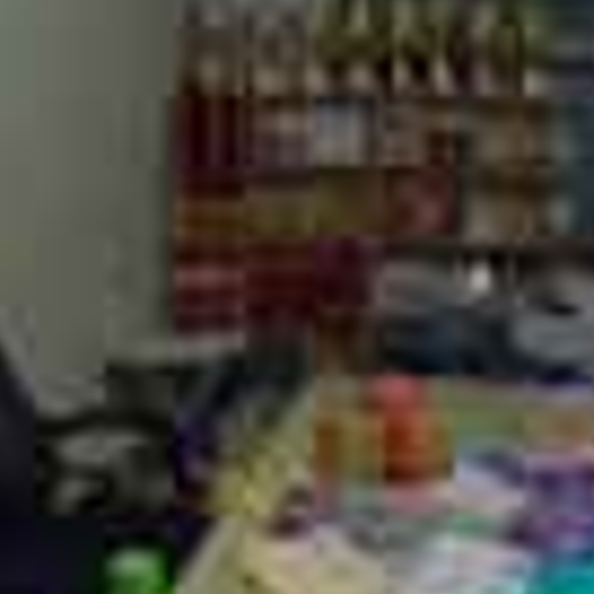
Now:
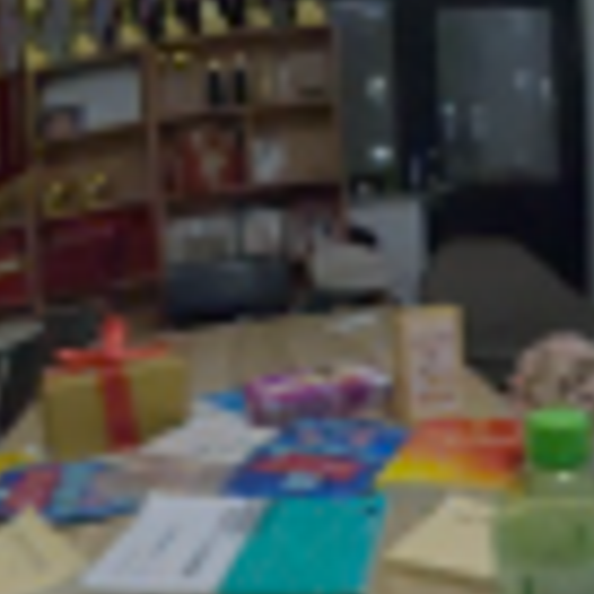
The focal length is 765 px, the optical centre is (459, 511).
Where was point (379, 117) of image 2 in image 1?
[584, 193]
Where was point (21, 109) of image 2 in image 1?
[247, 130]
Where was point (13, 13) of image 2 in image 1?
[245, 34]
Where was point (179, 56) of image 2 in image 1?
[406, 107]
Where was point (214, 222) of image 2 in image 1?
[422, 271]
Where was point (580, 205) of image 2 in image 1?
out of view
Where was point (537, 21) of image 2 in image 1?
out of view
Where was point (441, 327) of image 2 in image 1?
out of view
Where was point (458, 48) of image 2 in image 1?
out of view
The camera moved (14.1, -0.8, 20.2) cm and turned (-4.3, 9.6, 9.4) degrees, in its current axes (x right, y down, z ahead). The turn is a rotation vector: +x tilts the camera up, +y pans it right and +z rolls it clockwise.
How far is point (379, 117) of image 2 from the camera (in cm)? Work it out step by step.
Same point in image 1: (584, 193)
Lens distortion: too large to triangulate
Depth by eye ≈ 328.9 cm
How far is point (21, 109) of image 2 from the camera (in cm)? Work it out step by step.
Same point in image 1: (247, 130)
Lens distortion: too large to triangulate
Depth by eye ≈ 257.7 cm
